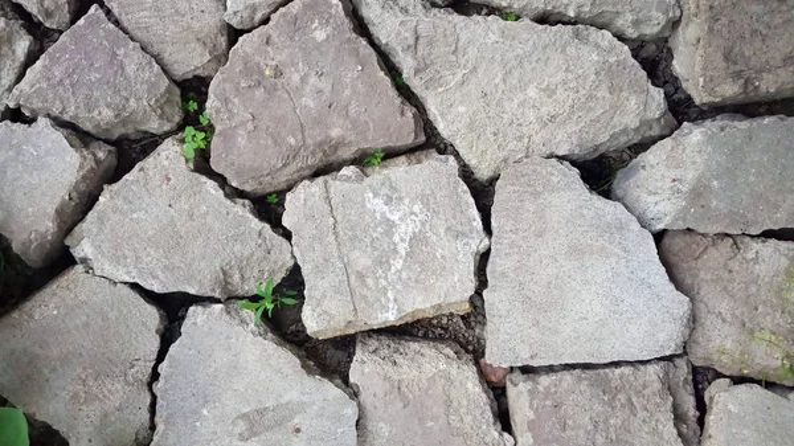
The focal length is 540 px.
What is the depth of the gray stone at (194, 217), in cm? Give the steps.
Opposite edges: (127, 173), (254, 293)
Physical size ≈ 20.1 cm
Apparent size = √((254 - 127)² + (293 - 173)²) = 175 px
Distance from the camera = focal length · physical size / apparent size = 540 · 20.1 / 175 = 62.0 cm
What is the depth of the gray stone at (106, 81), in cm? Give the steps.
Opposite edges: (64, 31), (170, 131)
Physical size ≈ 16.4 cm
Apparent size = √((170 - 64)² + (131 - 31)²) = 146 px
Distance from the camera = focal length · physical size / apparent size = 540 · 16.4 / 146 = 60.7 cm
